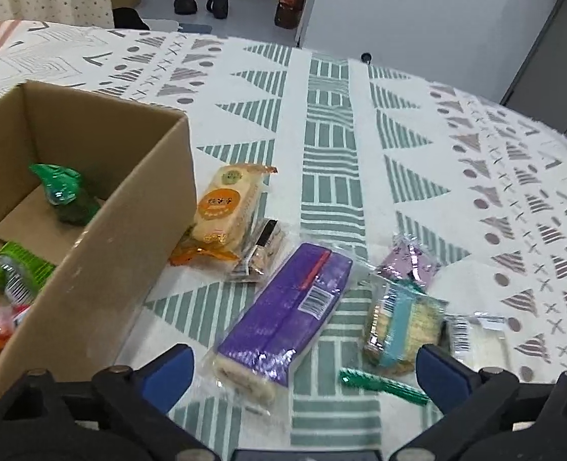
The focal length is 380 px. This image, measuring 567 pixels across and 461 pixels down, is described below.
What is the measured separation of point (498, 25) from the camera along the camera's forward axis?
1172 millimetres

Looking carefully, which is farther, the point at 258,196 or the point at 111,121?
the point at 258,196

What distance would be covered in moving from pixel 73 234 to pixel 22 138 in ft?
0.303

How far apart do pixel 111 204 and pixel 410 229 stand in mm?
249

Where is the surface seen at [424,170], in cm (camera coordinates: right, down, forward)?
(15.0, -6.6, 38.1)

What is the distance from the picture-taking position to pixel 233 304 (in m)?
0.243

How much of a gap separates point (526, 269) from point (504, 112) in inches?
13.27

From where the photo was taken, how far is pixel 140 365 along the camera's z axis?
204 millimetres

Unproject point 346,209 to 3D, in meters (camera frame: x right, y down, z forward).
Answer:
(0.055, -0.019, 0.324)

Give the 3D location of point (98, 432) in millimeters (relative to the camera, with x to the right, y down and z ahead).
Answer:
(-37, 39, 59)

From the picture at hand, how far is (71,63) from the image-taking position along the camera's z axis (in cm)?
43.8

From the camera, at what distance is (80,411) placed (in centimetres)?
7.8

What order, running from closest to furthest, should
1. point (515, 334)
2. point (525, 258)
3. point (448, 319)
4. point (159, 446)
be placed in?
point (159, 446) → point (448, 319) → point (515, 334) → point (525, 258)

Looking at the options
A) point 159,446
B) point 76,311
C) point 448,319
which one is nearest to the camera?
point 159,446

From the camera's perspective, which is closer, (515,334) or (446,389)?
(446,389)

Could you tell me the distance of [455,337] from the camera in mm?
225

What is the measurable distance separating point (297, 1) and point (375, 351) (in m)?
1.806

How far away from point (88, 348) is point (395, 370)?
0.176 m

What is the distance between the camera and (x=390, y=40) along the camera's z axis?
4.395 ft

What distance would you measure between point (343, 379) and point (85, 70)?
49.5cm

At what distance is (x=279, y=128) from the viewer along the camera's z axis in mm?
388

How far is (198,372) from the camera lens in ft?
0.683

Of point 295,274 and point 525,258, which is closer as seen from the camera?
point 295,274
